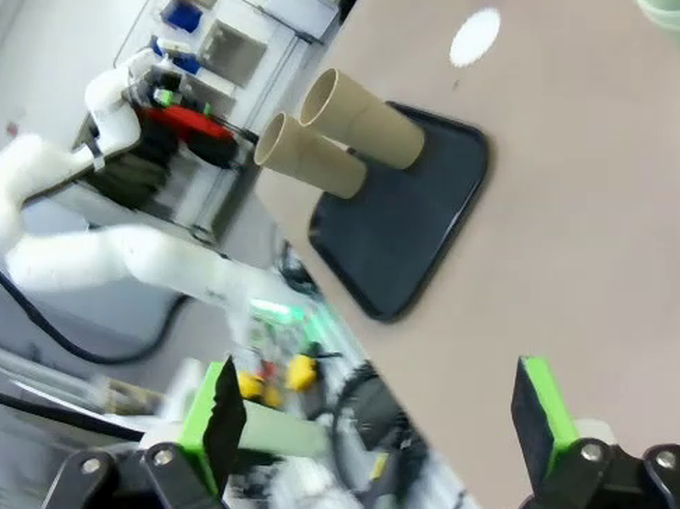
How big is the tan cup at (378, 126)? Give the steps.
Real size ≈ 16.8 cm
Edges: (310, 92), (421, 148)
Size in the image = √((421 − 310)² + (148 − 92)²) = 124 px
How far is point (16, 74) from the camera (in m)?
3.371
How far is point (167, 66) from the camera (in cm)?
98.9
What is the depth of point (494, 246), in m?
0.513
